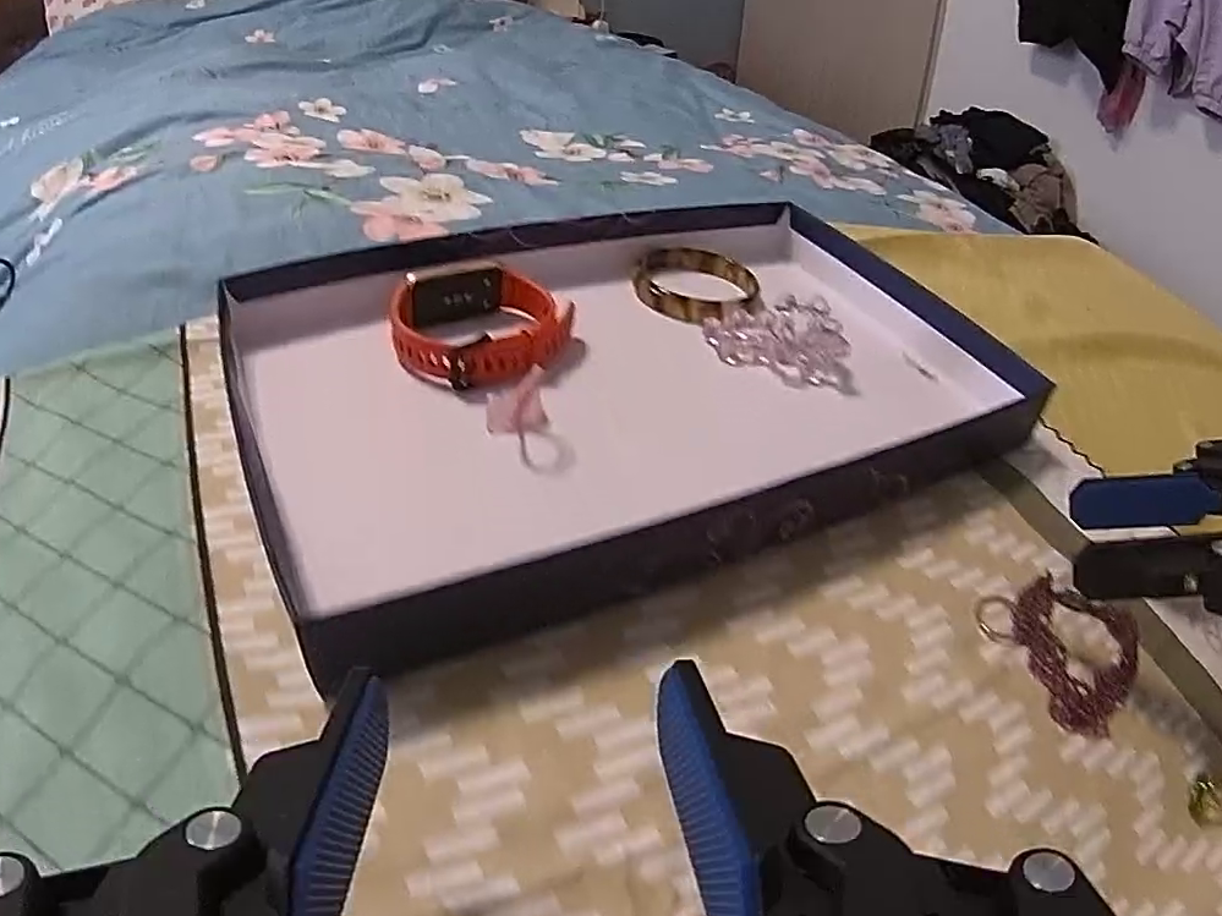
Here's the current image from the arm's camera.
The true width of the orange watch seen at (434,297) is 0.07 m.
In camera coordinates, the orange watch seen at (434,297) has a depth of 0.30 m.
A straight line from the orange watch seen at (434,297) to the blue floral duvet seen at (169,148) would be 0.54 m long.
